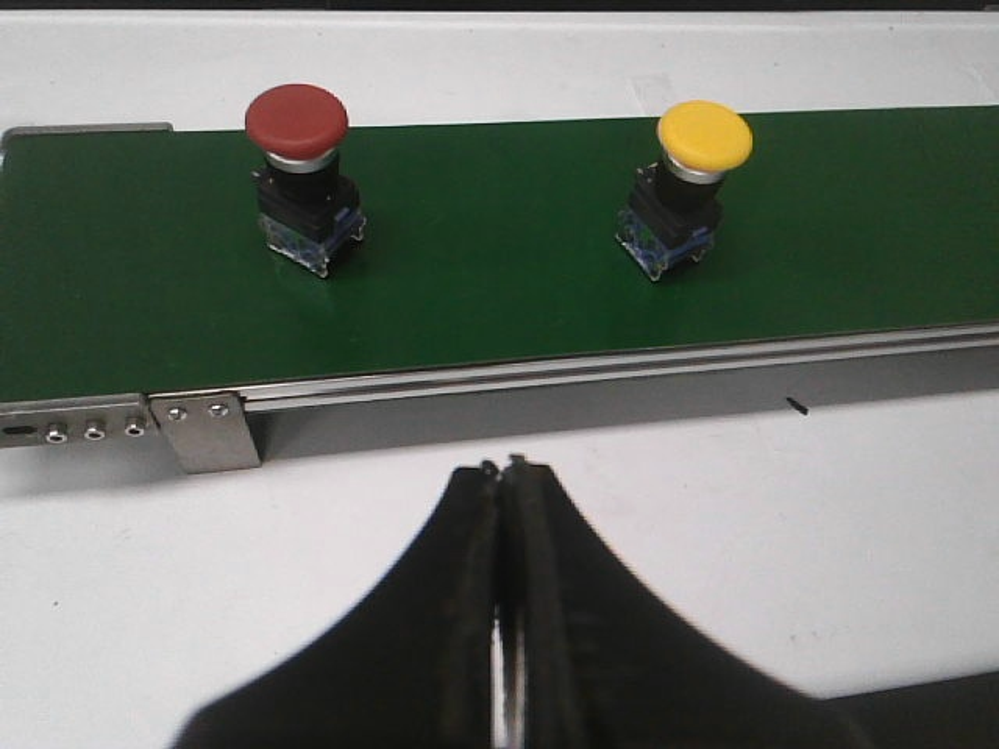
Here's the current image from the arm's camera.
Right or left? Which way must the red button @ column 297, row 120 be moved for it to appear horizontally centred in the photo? right
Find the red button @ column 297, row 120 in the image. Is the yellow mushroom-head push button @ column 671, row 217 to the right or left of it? right
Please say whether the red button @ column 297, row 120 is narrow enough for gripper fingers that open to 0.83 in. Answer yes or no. No
